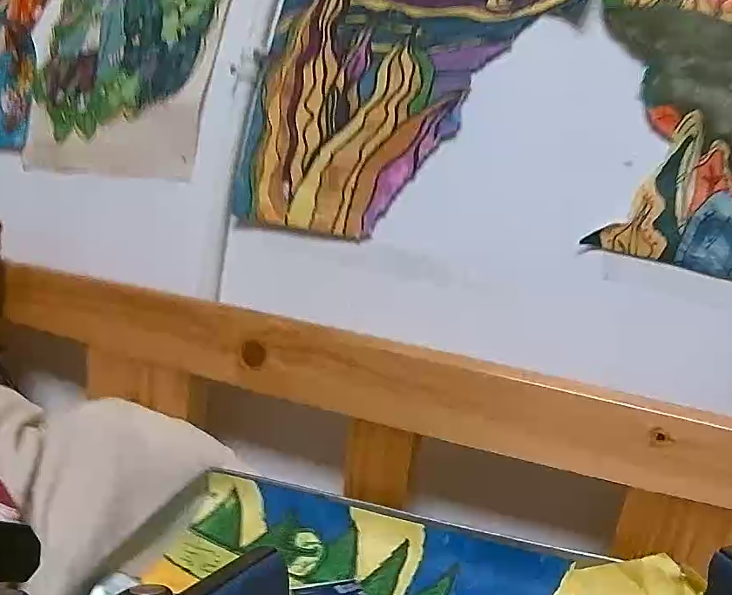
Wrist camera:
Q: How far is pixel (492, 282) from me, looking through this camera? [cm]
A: approx. 46.3 cm
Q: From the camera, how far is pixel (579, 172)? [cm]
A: approx. 43.6 cm
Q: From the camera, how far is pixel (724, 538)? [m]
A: approx. 0.338 m
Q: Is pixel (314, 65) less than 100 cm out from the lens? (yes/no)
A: yes
